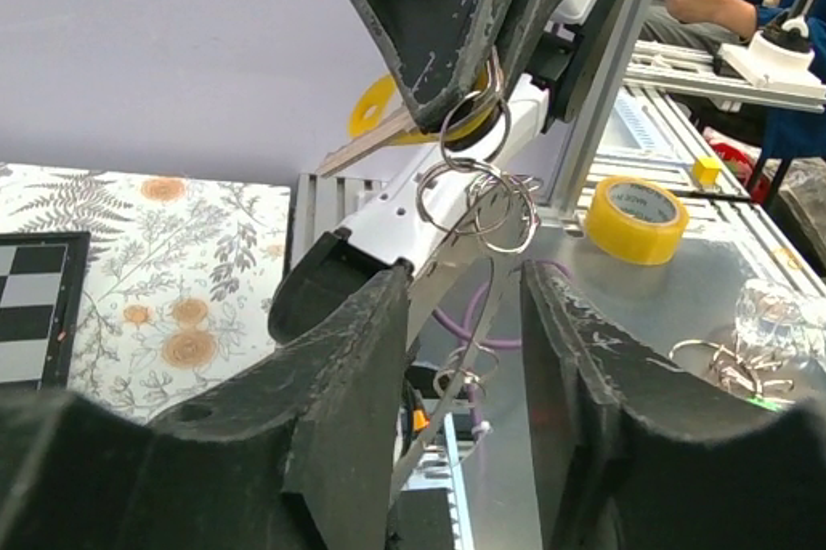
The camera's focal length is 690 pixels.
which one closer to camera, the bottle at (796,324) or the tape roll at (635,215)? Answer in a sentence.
In this photo, of the bottle at (796,324) and the tape roll at (635,215), the one closer to the camera is the bottle.
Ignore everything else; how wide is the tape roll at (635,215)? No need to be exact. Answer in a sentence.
The true width of the tape roll at (635,215) is 10 cm.
